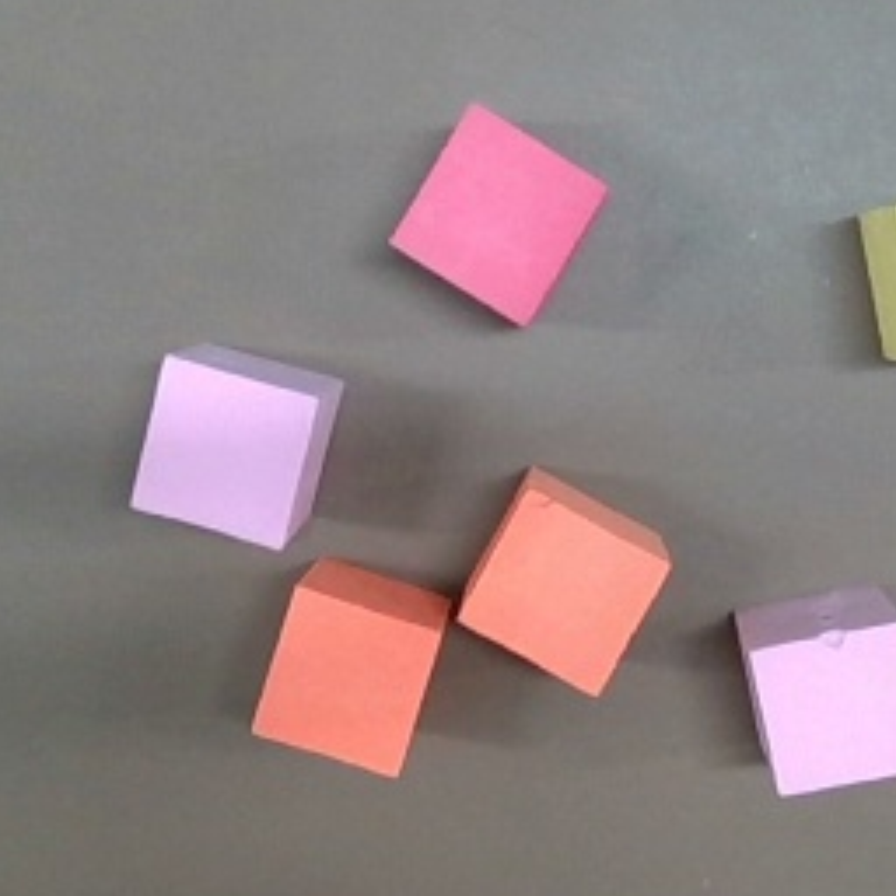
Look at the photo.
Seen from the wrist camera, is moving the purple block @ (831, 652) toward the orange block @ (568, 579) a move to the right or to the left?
Left

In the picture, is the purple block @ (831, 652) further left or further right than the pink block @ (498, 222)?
Right

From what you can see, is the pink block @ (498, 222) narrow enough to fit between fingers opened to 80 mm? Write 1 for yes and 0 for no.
1

